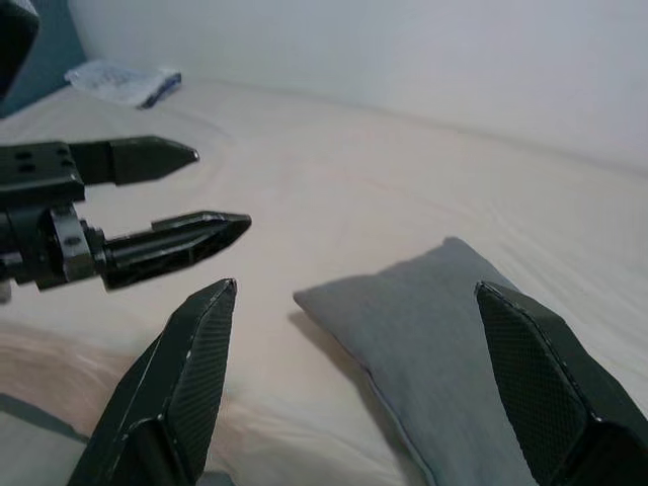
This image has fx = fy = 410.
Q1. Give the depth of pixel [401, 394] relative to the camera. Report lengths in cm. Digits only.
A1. 37.9

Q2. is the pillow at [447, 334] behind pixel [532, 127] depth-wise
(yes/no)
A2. no

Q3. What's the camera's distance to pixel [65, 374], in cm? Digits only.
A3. 49.9

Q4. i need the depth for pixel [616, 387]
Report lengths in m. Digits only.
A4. 0.071

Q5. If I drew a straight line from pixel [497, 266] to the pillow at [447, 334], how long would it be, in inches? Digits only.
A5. 10.1

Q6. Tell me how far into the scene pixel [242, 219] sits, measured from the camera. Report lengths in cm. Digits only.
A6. 22.7

